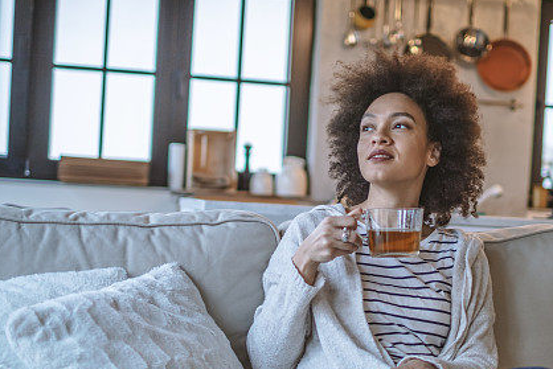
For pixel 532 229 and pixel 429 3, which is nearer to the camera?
pixel 532 229

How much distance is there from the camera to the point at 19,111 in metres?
4.40

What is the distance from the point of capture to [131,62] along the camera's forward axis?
454cm

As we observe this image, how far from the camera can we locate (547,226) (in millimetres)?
2109

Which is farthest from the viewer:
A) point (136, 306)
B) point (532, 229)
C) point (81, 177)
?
point (81, 177)

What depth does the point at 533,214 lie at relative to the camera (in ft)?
15.4

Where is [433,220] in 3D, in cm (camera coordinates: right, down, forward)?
(39, 9, 210)

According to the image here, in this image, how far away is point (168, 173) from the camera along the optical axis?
4.52m

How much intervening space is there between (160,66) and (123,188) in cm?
67

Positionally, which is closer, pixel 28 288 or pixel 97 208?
pixel 28 288

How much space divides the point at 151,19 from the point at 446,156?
278cm

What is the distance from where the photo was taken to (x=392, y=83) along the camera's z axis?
2.08m

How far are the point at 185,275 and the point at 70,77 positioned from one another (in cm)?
287

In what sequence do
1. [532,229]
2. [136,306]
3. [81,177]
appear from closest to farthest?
[136,306] < [532,229] < [81,177]

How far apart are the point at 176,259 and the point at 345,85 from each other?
624 mm

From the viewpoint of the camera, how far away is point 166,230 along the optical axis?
76.3 inches

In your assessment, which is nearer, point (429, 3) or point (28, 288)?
point (28, 288)

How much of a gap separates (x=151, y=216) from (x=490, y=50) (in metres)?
3.23

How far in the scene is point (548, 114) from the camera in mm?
4946

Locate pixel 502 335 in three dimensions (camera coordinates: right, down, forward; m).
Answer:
(0.53, 0.35, 1.95)

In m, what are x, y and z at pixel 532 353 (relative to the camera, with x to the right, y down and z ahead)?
(0.60, 0.40, 1.95)

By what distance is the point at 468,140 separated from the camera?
209cm

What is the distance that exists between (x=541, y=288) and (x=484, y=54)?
2.92 m
